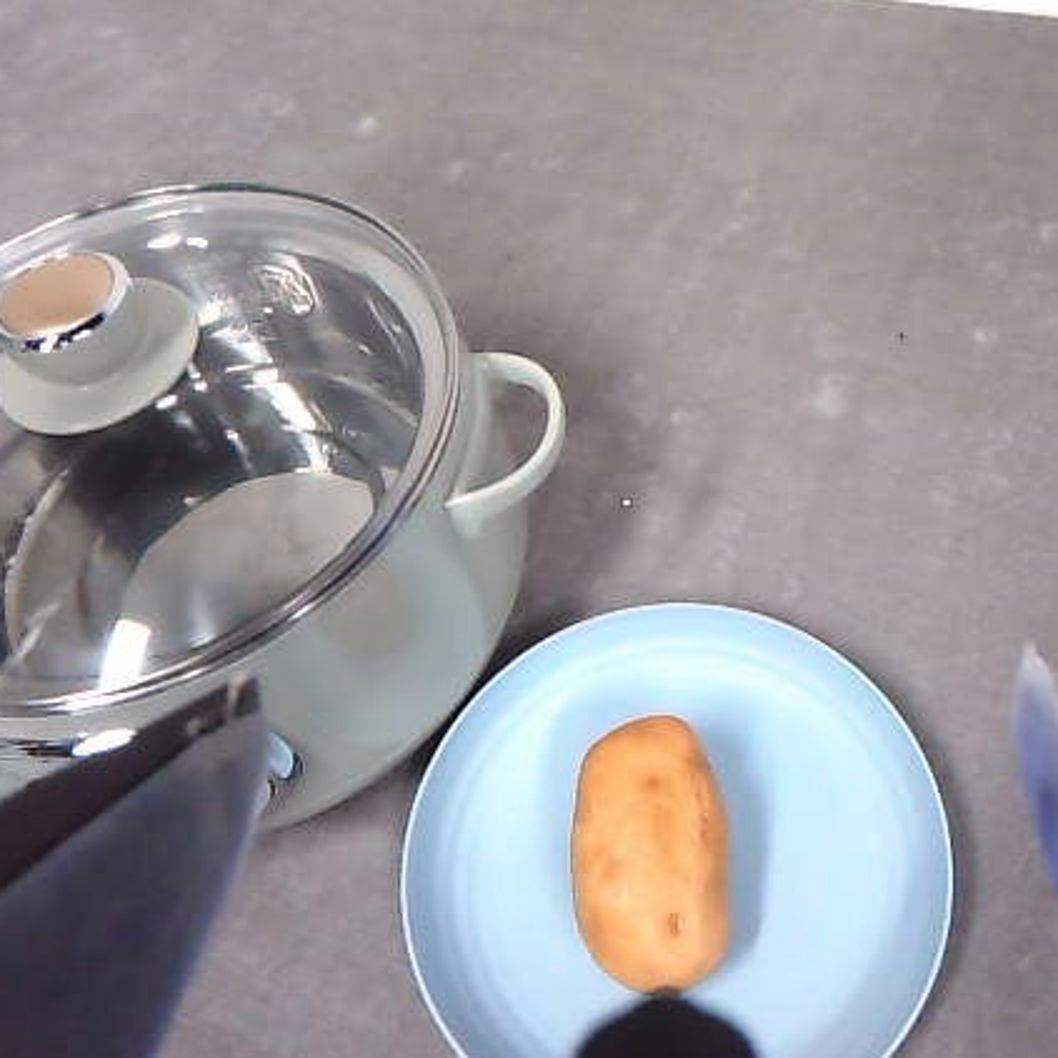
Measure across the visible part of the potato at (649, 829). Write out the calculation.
Actual span ≈ 9.0 cm
Endpoints: (646, 719), (654, 991)
Apparent span = √((654 − 646)² + (991 − 719)²) = 272 px
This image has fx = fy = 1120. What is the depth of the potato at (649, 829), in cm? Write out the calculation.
Depth = focal length × actual span / apparent span = 1120 × 9.0 / 272 = 37.1 cm
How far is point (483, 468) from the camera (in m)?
0.412
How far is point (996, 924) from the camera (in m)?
0.406
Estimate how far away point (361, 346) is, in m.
0.485
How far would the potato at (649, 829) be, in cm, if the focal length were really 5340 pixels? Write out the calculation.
Depth = focal length × actual span / apparent span = 5340 × 9.0 / 272 = 176.7 cm
